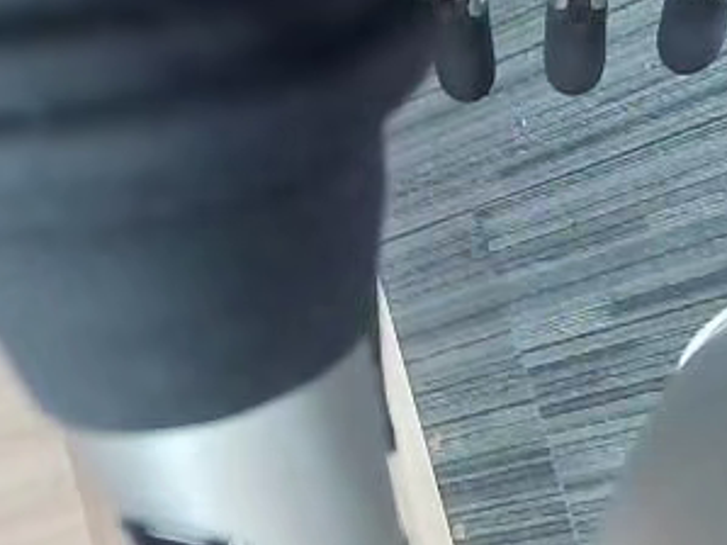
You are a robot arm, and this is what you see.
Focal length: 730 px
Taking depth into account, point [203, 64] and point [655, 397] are 0.588 m apart.
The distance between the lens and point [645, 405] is 0.576 m.
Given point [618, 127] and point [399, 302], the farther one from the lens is point [399, 302].
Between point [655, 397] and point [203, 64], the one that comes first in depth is point [203, 64].
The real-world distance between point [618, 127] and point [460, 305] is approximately 0.209 m.
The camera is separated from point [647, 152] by 0.563 m.
